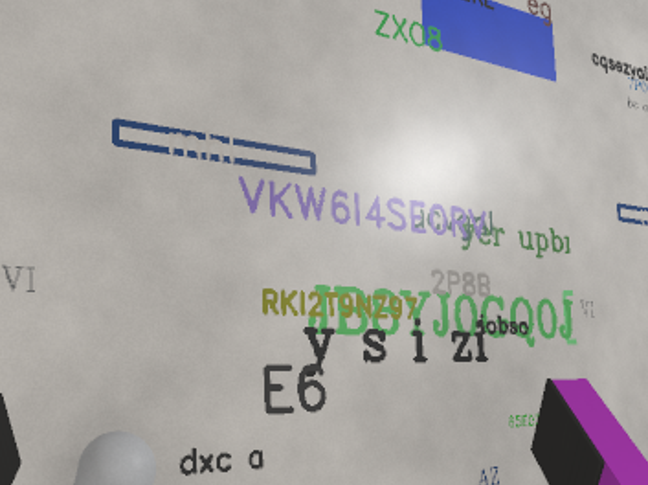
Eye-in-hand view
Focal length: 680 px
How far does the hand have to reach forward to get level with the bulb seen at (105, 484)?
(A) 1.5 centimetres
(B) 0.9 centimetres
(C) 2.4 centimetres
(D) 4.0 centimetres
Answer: (D) 4.0 centimetres
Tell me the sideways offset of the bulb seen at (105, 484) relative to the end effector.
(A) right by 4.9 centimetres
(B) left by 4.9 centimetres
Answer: (B) left by 4.9 centimetres
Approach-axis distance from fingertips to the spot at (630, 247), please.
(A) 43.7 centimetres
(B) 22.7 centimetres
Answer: (B) 22.7 centimetres
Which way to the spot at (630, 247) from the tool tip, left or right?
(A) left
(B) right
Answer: (B) right
